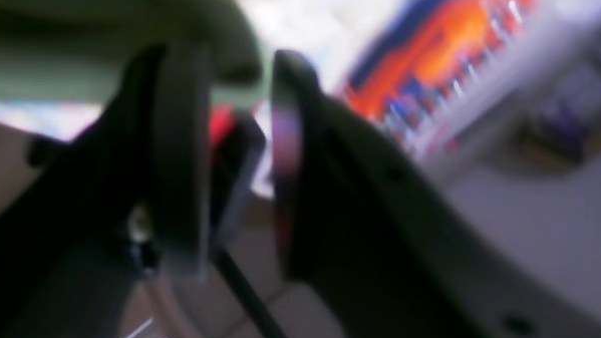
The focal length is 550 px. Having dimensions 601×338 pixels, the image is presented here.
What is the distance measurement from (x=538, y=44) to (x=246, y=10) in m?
0.530

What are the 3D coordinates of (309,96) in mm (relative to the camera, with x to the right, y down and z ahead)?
(1, -13, 95)

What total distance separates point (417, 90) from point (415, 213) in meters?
0.263

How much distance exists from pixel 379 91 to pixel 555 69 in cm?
74.4

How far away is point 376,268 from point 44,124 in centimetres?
13.6

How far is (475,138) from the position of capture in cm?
107.9

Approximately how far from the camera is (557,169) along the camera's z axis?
1590 millimetres

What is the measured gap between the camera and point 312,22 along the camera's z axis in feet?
0.788

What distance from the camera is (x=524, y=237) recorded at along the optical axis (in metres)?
1.724

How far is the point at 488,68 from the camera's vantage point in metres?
0.583

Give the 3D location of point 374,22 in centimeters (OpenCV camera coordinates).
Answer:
(3.7, -7.5, 28.3)

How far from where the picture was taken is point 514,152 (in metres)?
1.680

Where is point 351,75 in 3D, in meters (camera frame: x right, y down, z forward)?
(0.029, -0.055, 0.323)

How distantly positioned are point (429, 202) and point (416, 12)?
0.754 feet

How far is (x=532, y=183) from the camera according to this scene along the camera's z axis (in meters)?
1.707

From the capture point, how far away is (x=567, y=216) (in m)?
1.698

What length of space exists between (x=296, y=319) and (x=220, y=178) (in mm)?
878

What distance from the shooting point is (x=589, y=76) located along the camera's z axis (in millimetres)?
1255
